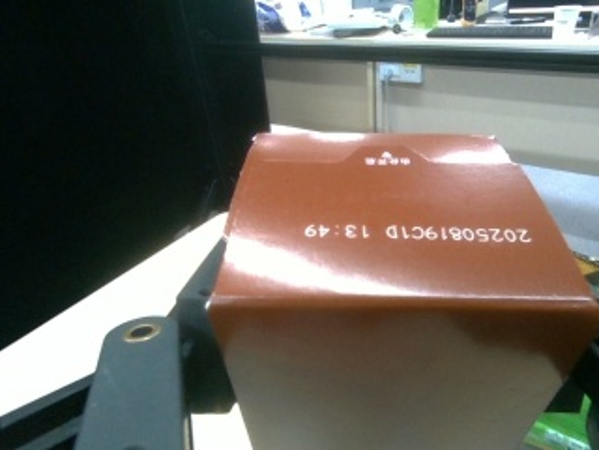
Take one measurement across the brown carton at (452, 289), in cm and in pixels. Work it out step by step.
True size ≈ 6.0 cm
Opposite edges: (214, 289), (590, 289)
Apparent size = 590 - 214 = 376 px
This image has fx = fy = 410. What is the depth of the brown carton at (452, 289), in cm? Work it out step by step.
Depth = focal length × true size / apparent size = 410 × 6.0 / 376 = 6.5 cm
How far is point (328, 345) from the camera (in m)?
0.07
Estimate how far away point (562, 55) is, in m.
0.88
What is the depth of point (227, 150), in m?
1.51
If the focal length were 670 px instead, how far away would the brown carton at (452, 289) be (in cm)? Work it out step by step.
Depth = focal length × true size / apparent size = 670 × 6.0 / 376 = 10.7 cm
